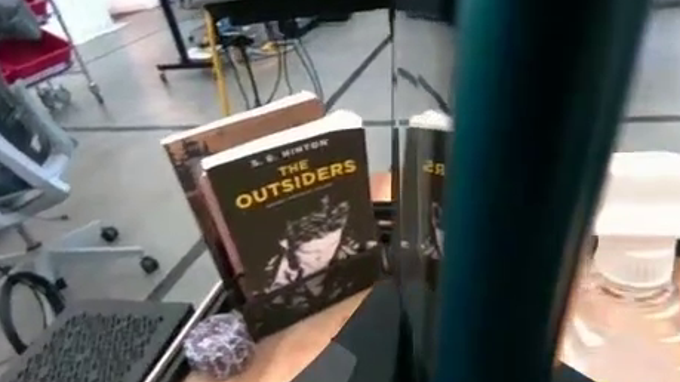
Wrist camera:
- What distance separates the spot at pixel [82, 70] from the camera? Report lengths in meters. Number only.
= 4.15
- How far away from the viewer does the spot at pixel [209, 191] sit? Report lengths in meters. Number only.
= 0.43
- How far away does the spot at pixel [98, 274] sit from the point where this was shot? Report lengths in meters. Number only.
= 1.97
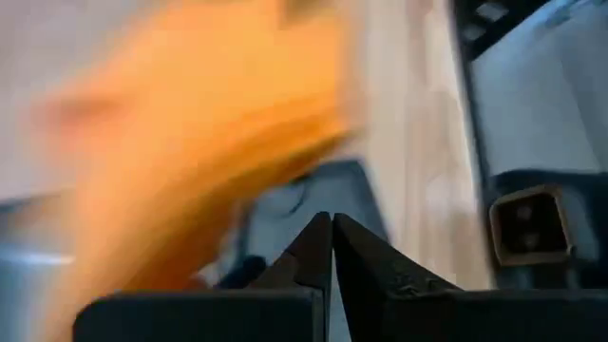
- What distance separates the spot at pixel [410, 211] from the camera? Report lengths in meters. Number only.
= 0.21
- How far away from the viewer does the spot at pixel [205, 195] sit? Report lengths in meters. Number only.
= 0.16
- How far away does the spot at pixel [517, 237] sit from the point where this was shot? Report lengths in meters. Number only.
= 0.20
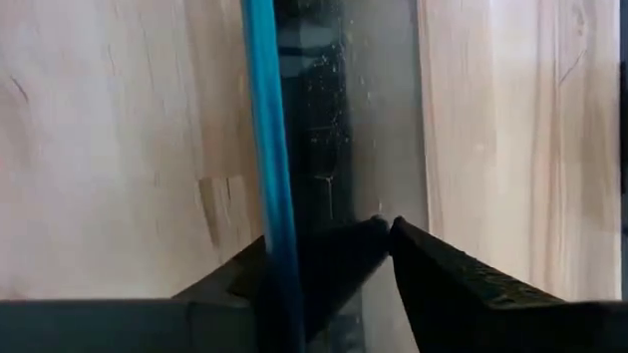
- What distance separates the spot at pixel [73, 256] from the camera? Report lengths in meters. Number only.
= 0.12
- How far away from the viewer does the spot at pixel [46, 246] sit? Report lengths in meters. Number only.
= 0.12
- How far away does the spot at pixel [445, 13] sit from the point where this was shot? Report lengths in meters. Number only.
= 0.16
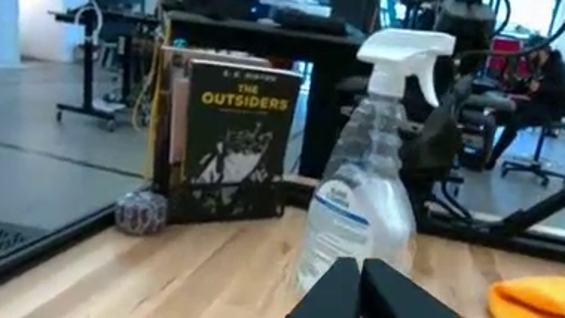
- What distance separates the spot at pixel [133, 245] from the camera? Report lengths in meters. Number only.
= 0.57
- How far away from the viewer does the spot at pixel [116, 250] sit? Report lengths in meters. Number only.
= 0.55
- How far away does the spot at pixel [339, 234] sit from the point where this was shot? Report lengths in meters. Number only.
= 0.44
